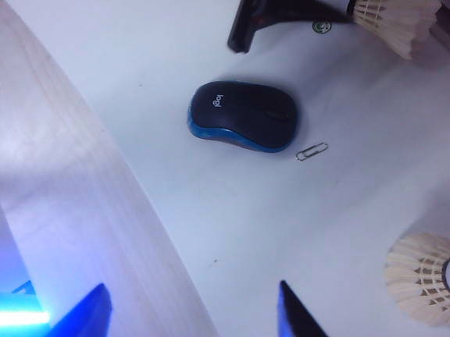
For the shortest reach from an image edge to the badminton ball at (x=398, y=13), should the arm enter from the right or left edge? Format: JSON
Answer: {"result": "right"}
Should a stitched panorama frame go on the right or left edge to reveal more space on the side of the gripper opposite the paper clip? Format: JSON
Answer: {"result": "left"}
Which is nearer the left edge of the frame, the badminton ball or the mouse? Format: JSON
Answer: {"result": "the mouse"}
